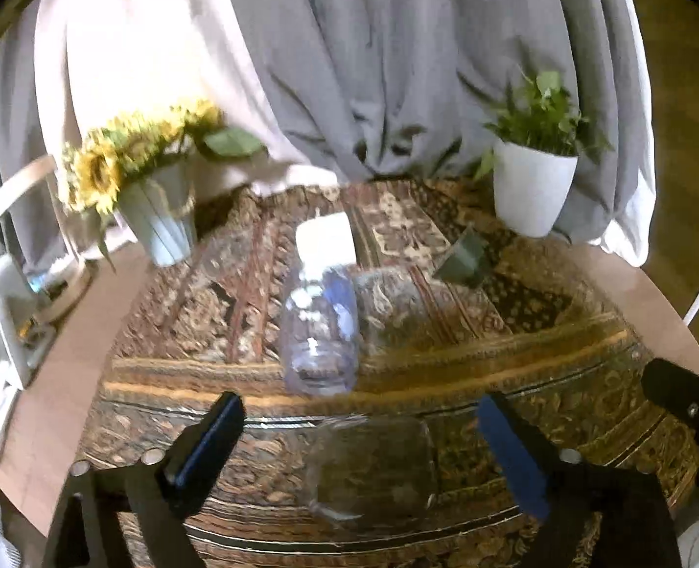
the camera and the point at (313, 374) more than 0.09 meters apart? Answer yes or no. yes
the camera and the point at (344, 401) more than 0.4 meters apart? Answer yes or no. no
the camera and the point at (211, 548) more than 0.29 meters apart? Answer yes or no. no
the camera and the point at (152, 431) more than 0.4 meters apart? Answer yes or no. no
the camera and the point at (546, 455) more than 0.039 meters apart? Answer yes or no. yes
